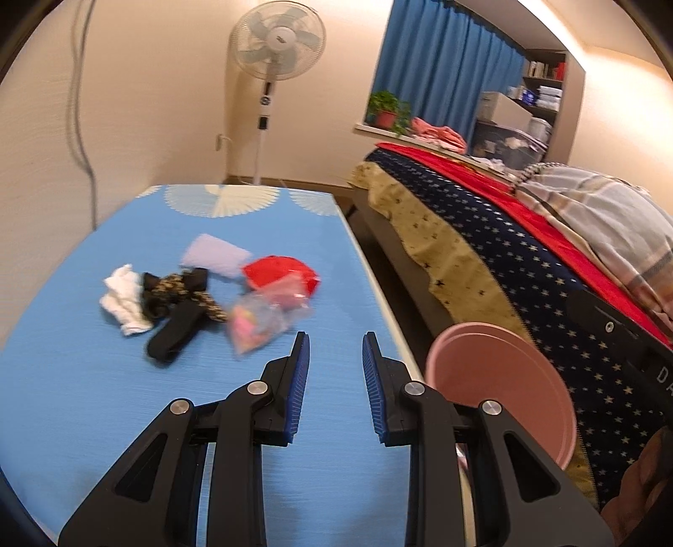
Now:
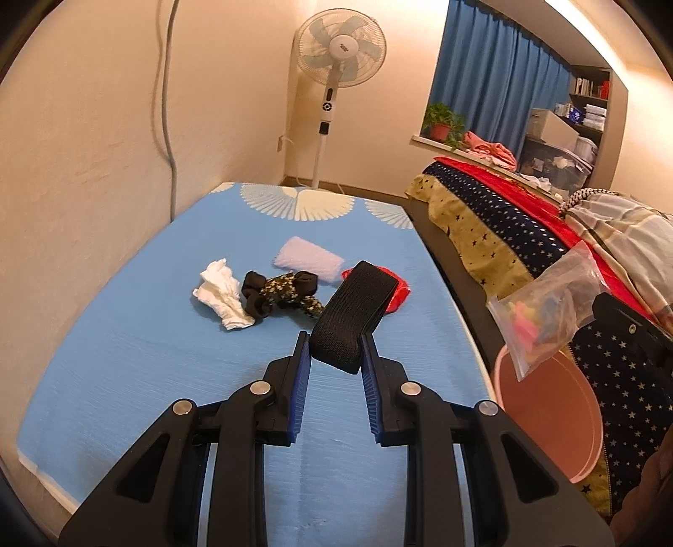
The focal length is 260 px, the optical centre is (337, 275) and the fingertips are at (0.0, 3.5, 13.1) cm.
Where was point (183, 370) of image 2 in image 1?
[86, 378]
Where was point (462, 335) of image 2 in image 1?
[382, 323]
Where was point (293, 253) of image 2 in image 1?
[199, 250]
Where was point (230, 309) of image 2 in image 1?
[128, 313]
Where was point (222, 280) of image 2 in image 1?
[123, 285]
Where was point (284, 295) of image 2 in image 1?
[174, 293]
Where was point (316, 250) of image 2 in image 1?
[223, 246]
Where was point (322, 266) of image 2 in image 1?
[226, 262]
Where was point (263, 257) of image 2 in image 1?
[171, 258]
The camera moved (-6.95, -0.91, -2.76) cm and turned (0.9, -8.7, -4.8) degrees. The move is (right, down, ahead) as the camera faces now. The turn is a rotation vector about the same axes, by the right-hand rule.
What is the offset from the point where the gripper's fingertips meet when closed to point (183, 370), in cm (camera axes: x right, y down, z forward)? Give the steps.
In image 1: (86, 378)
Lens distortion: too large to triangulate
Depth by eye ~ 19.5 cm
Right of the camera ~ -14.0 cm
Down from the camera ~ 8.7 cm
From the fingertips = (right, down, depth) - fingertips = (-14.0, 8.7, 19.5) - (0.0, 3.5, 13.1) = (-14.0, 5.2, 6.4) cm
Would the fingertips close on that exact spot? no
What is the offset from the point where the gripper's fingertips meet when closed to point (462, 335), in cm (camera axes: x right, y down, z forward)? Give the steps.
In image 1: (382, 323)
Lens distortion: too large to triangulate
Depth by eye ~ 29.0 cm
Right of the camera ~ 15.6 cm
Down from the camera ~ 7.5 cm
From the fingertips = (right, down, depth) - fingertips = (15.6, 7.5, 29.0) - (0.0, 3.5, 13.1) = (15.6, 4.0, 15.9) cm
Would the fingertips close on that exact spot? no
